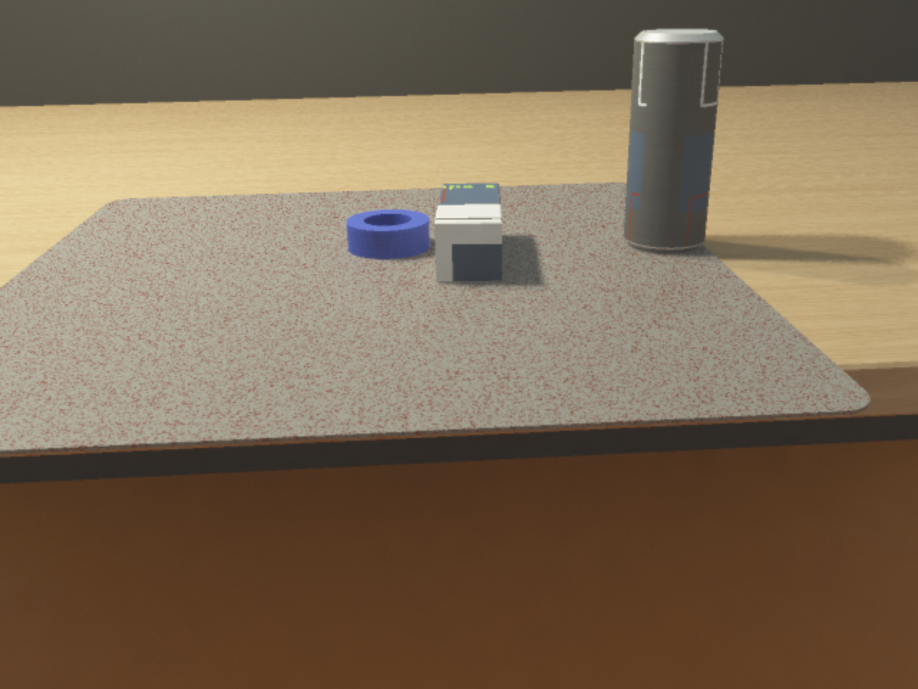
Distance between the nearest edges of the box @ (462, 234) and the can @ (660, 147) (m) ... 0.083
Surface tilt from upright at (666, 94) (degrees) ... 0
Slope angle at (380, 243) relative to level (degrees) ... 90
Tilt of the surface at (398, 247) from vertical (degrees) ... 0
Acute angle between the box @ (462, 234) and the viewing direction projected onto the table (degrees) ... 2
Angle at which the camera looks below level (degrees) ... 23
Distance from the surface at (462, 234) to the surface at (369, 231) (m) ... 0.079
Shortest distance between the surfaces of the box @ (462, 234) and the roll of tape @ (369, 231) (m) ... 0.008
